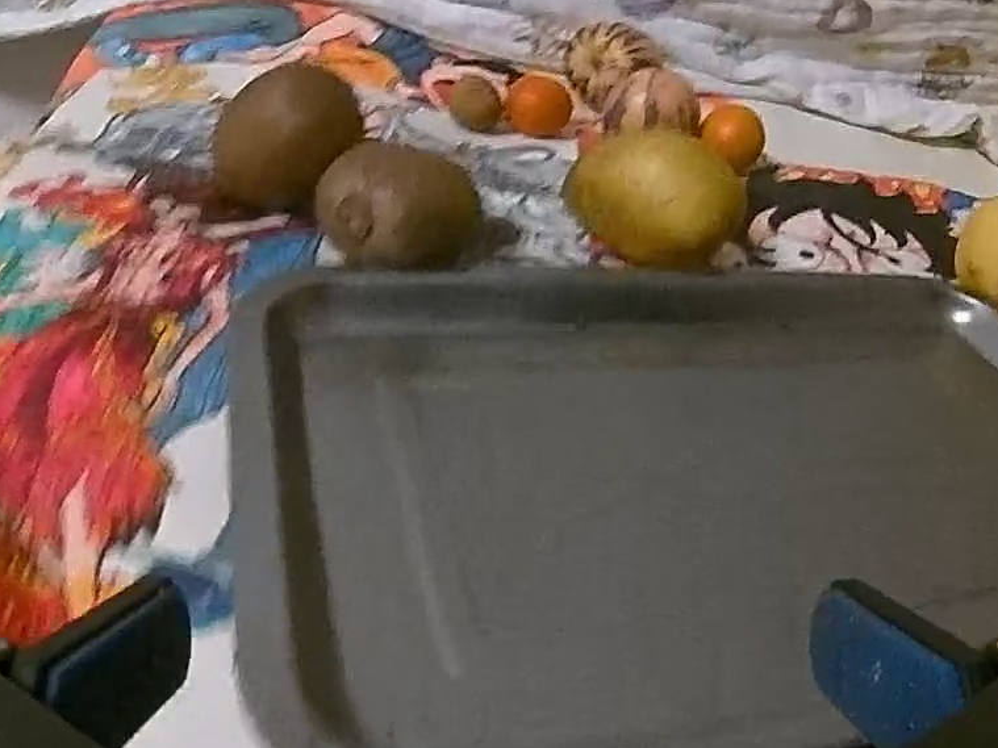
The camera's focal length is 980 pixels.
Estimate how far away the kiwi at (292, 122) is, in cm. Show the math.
Physical span ≈ 6.4 cm
Opposite edges: (227, 198), (334, 75)
Apparent span = sqrt((334 - 227)^2 + (198 - 75)^2) = 163 px
Depth = focal length * physical span / apparent span = 980 * 6.4 / 163 = 38.5 cm
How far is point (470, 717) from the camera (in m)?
0.20
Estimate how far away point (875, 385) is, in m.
0.33
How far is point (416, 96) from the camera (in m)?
0.51
